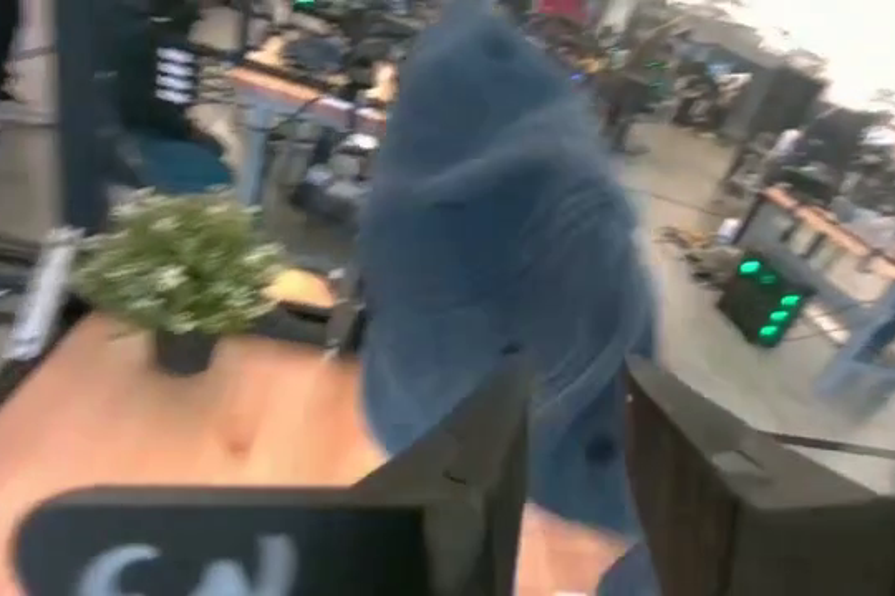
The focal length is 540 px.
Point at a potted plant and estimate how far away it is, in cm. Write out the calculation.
Location: (181, 265)
Edges: (115, 208), (247, 327)
Size in the image = sqrt((247 - 115)^2 + (327 - 208)^2) = 178 px
Physical size: about 17.6 cm
Depth = focal length * physical size / size in the image = 540 * 17.6 / 178 = 53.4 cm
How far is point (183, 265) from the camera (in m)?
0.54
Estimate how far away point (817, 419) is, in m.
2.93
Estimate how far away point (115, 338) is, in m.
0.66
